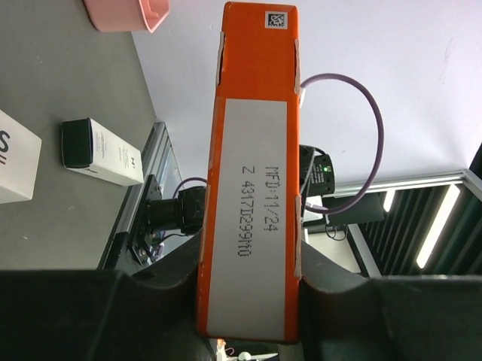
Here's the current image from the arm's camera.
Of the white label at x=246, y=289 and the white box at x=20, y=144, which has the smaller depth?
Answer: The white label.
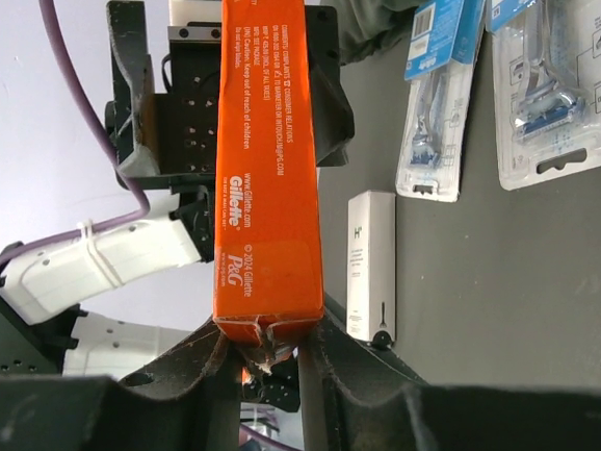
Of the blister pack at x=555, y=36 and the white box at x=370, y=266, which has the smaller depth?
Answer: The blister pack.
